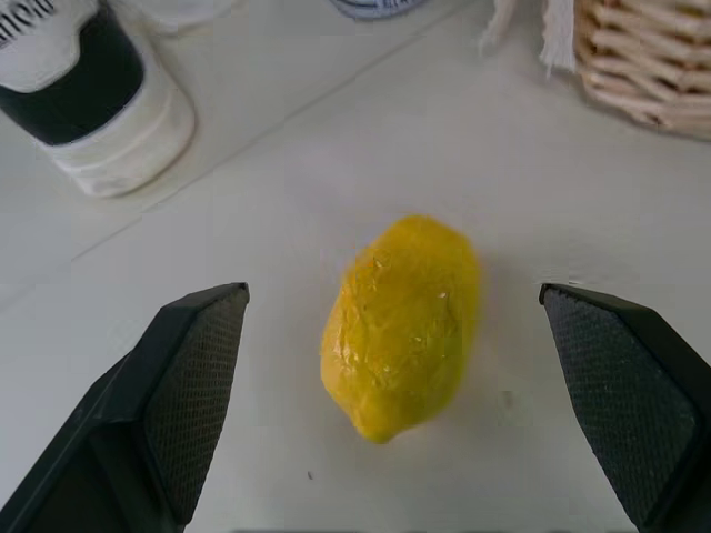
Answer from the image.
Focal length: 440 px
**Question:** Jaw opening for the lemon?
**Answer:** about 4.5 cm

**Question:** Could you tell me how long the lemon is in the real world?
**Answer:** about 7.3 cm

